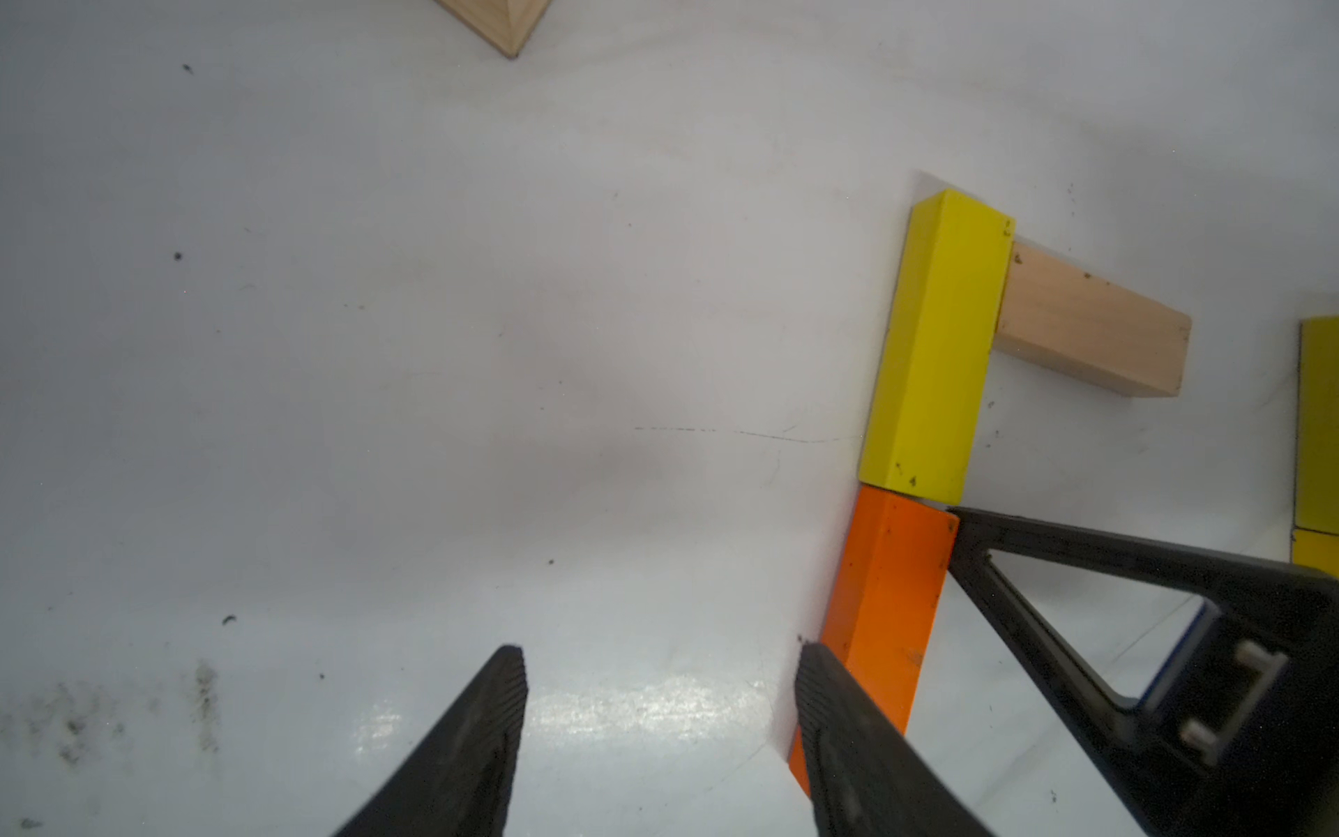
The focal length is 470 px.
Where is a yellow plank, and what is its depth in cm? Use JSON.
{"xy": [959, 236], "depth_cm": 14.5}
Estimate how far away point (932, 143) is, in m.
0.16
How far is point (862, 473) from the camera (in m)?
0.15
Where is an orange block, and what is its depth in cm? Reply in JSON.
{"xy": [899, 538], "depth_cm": 14.4}
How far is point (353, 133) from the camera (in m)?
0.12
